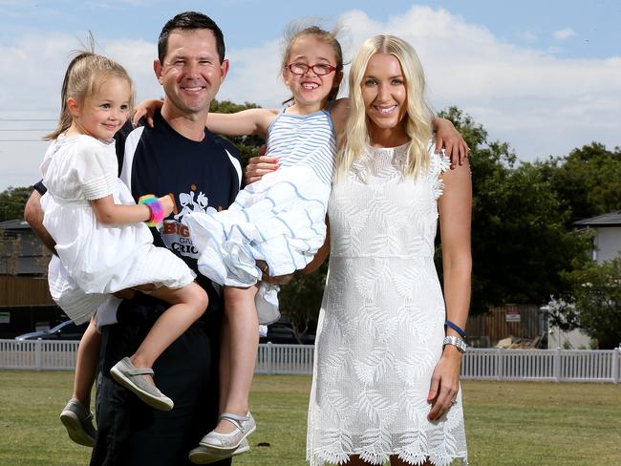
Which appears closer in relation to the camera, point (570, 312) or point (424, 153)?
point (424, 153)

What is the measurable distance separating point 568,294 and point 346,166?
4034cm

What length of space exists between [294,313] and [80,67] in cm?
4021

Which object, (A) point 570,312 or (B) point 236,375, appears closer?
(B) point 236,375

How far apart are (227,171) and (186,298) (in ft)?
1.79

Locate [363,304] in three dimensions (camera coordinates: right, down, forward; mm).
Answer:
(219, 293, 4320)

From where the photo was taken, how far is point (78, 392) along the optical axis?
14.4ft

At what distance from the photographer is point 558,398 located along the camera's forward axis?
23938mm

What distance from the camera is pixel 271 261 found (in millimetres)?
3951

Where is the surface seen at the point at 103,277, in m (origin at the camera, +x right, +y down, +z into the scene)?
(-0.76, 0.16, 3.85)

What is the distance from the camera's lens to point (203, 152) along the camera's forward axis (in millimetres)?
4113

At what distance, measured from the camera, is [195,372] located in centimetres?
406

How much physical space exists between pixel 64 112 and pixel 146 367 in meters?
1.03

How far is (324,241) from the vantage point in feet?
14.2

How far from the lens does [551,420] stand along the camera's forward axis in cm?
1800

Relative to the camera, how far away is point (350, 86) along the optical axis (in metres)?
4.37

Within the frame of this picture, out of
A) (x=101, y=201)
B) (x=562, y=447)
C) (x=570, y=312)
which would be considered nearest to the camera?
(x=101, y=201)

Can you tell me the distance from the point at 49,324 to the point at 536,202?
2322 cm

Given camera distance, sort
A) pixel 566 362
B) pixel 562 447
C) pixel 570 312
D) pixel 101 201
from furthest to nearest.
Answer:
pixel 570 312, pixel 566 362, pixel 562 447, pixel 101 201

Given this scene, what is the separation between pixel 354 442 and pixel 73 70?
1884 millimetres

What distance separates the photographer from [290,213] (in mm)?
4035

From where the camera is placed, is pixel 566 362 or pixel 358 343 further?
pixel 566 362

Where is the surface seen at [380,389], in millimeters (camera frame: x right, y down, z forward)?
(290, 645, 4328)
